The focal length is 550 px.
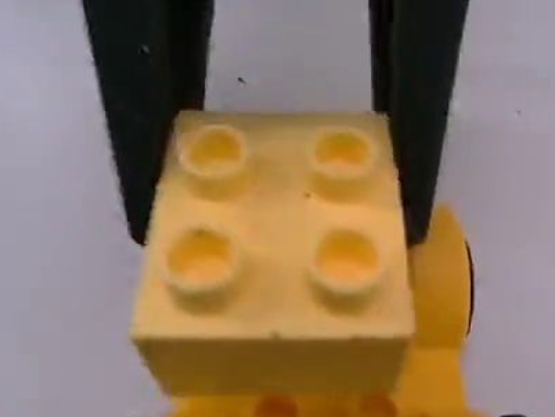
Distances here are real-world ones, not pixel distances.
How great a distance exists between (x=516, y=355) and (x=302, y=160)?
79 mm

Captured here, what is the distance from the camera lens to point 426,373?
0.09 metres

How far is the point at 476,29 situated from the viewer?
0.22 m

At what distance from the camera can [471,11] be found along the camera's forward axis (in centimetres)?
22.8

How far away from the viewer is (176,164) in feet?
0.25

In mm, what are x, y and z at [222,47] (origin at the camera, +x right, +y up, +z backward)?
(-20, 58, -205)

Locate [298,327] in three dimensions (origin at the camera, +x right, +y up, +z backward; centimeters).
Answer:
(0.2, -1.4, -6.2)

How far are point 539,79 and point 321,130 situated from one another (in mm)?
151

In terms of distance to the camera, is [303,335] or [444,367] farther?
[444,367]

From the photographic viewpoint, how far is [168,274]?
0.213ft

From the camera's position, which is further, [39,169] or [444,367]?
[39,169]

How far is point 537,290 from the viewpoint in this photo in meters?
0.13

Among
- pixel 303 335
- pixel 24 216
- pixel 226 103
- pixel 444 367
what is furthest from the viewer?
pixel 226 103

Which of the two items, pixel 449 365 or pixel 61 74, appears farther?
pixel 61 74

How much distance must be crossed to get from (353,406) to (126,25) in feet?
0.21

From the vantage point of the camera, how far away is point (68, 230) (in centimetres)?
14.6

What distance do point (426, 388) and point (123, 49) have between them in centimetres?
7.0

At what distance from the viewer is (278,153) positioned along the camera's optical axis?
0.08m

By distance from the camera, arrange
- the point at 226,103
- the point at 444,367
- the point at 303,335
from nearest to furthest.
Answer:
the point at 303,335 → the point at 444,367 → the point at 226,103

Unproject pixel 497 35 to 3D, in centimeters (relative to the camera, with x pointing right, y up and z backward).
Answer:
(8.8, 6.9, -21.5)

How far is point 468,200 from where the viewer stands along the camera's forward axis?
0.15 metres

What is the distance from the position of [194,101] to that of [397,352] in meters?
0.06

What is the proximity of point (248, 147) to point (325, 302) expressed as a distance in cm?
2.5
